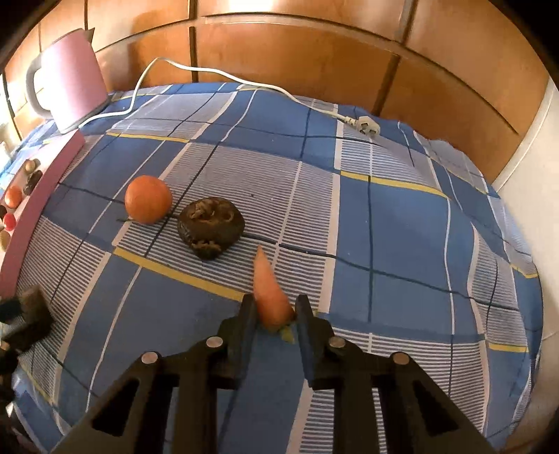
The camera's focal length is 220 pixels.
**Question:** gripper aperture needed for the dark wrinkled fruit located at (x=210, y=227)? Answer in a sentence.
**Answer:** In reality, the dark wrinkled fruit located at (x=210, y=227) is 4 cm wide.

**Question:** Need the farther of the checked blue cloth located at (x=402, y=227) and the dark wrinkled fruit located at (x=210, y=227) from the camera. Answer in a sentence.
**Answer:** Ranking the checked blue cloth located at (x=402, y=227) and the dark wrinkled fruit located at (x=210, y=227) by depth, the farther comes out as the checked blue cloth.

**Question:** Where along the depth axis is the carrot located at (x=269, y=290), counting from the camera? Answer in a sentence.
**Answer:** From the viewpoint of this photo, the carrot located at (x=269, y=290) is 13 cm away.

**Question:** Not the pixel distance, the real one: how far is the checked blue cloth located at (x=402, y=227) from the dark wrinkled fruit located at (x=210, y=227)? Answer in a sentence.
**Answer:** Taking depth into account, the checked blue cloth located at (x=402, y=227) and the dark wrinkled fruit located at (x=210, y=227) are 17 cm apart.

